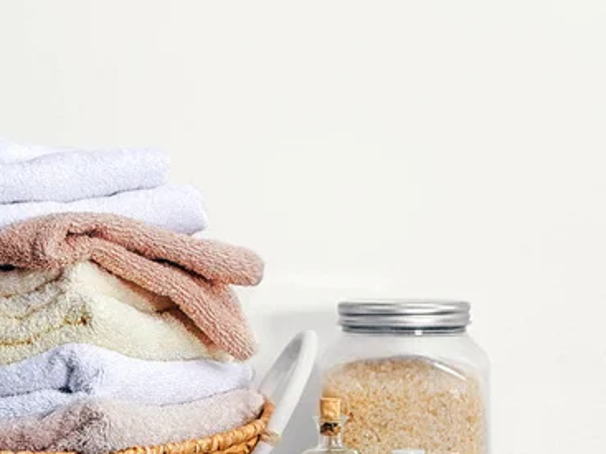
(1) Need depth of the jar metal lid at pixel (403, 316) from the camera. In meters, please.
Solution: 1.751 m
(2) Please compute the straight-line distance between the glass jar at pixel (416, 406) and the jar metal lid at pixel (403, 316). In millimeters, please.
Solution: 82 mm
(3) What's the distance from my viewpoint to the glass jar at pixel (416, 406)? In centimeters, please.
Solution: 173.3 cm
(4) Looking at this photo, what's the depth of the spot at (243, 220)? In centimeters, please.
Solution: 192.1 cm
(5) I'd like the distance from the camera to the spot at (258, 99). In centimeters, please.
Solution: 191.8 cm
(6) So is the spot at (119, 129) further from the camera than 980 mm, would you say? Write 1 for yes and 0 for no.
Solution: 1
